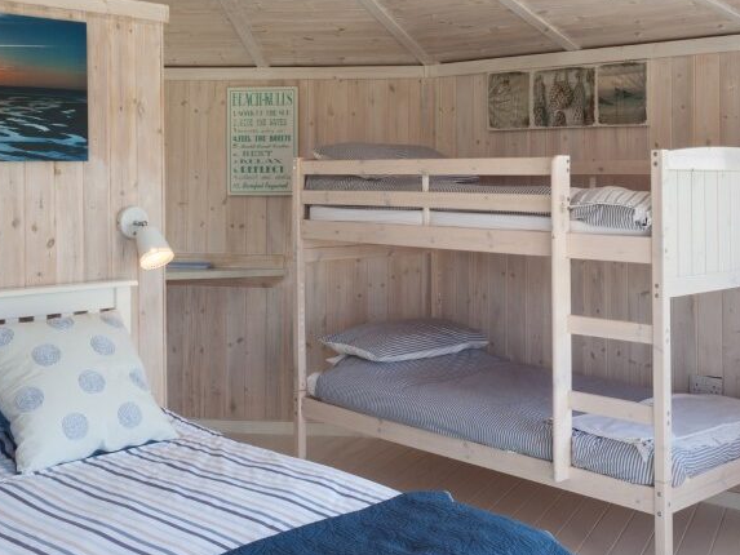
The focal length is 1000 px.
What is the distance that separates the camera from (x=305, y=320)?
198 inches

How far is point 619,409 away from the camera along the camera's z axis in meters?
3.50

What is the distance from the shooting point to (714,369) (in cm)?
424

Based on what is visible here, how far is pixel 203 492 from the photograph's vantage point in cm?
260

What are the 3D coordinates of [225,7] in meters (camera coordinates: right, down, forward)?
(-0.69, -1.29, 4.79)

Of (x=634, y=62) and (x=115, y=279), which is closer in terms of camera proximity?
(x=115, y=279)

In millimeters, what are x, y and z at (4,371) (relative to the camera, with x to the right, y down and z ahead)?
(-1088, 279, 3018)

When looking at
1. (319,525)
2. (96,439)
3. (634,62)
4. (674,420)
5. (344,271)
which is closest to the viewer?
(319,525)

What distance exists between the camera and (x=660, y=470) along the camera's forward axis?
3333 mm

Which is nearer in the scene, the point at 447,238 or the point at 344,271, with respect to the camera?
the point at 447,238

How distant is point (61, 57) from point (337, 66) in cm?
208

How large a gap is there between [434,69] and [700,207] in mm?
2239

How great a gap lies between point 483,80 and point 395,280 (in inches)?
46.5

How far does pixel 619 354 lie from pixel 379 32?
77.6 inches

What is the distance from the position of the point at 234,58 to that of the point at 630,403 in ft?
9.64

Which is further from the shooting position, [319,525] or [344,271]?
[344,271]

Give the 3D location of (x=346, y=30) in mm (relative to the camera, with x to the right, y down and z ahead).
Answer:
(-111, -1234, 4979)

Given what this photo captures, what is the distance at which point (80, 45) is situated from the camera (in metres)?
3.59

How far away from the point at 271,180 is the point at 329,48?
0.77m

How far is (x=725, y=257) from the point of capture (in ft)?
11.5

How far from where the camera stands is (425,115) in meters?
5.37

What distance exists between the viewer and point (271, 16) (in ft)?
16.0

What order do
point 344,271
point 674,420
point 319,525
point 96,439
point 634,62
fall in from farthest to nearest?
point 344,271 → point 634,62 → point 674,420 → point 96,439 → point 319,525
